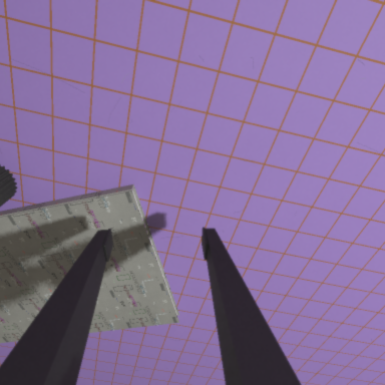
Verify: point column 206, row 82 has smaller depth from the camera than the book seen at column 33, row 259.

yes

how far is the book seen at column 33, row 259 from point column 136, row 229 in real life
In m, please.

0.105

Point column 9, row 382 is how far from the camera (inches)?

3.0

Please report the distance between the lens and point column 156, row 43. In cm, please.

14.7

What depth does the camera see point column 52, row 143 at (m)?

0.173

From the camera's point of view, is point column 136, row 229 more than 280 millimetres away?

no

